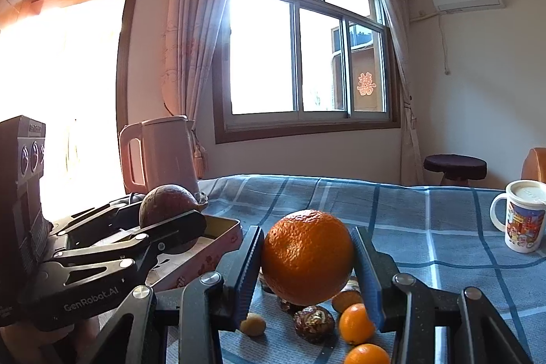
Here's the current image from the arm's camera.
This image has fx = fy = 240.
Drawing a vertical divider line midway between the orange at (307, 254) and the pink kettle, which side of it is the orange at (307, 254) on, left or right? right
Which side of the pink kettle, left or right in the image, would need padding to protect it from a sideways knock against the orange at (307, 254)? right
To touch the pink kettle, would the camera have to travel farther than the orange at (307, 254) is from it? yes
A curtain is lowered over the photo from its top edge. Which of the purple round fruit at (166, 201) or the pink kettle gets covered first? the pink kettle
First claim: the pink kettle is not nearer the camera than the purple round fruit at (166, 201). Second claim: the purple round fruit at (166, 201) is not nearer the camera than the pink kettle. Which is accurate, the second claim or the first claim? the first claim
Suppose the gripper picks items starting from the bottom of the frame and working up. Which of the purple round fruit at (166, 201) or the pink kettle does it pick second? the pink kettle
